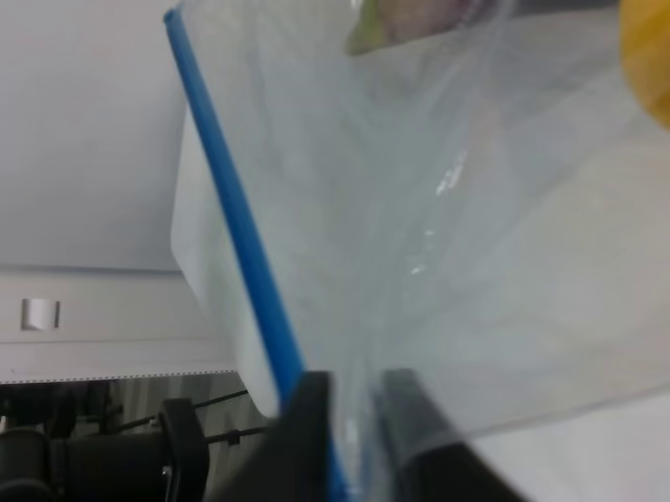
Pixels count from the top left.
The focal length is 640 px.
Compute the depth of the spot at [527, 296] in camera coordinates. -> 27.1 cm
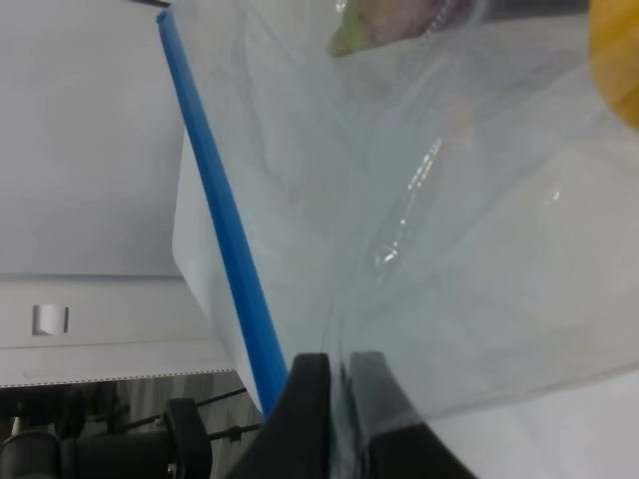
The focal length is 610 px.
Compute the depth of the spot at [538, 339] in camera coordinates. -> 26.0 cm
